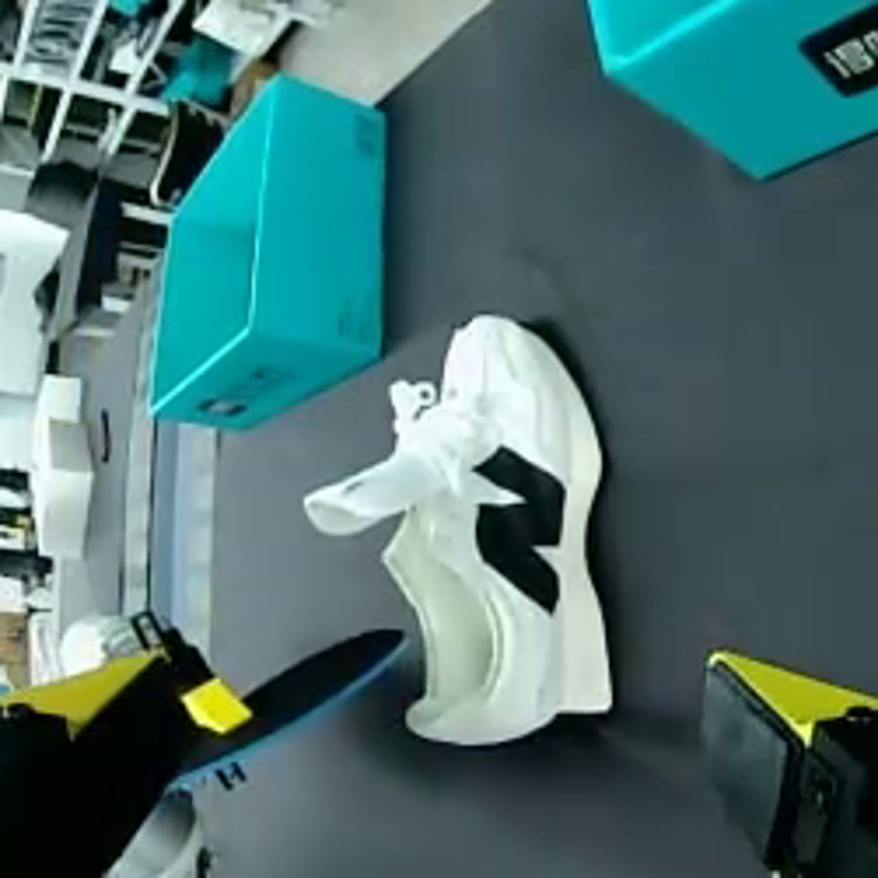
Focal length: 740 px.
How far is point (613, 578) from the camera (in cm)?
44.5
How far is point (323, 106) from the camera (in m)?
0.737
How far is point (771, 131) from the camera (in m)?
0.343
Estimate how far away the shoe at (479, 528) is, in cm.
49.0
